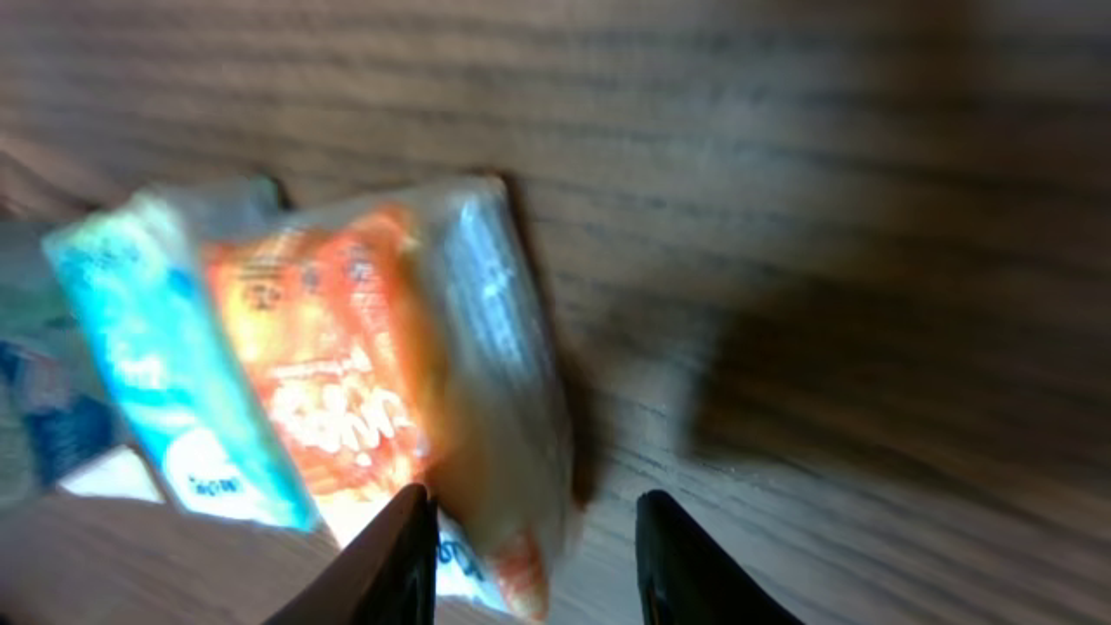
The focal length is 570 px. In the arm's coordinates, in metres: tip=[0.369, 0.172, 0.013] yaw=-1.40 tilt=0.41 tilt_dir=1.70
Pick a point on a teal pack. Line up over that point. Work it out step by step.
Teal pack: at (122, 257)
Spot straight below the gripper: (558, 502)
Gap right in the image ≈ -0.086 m
Gap up in the image ≈ 0.036 m
Image right, in the arm's axes = (cos(yaw), sin(yaw)) = (cos(-1.40), sin(-1.40)) = (0.170, -0.985)
Image up, in the arm's axes = (-sin(yaw), cos(yaw)) = (0.985, 0.170)
Move = gap right × image right + gap up × image up = -0.086 × (0.170, -0.985) + 0.036 × (0.985, 0.170) = (0.021, 0.091) m
Target = tip + move = (0.369, 0.172) + (0.021, 0.091) = (0.390, 0.263) m
Distance to move = √(0.021² + 0.091²) = 0.093 m
Lined up before moving (within 0.02 m)? 0.093 ≥ 0.02, so no
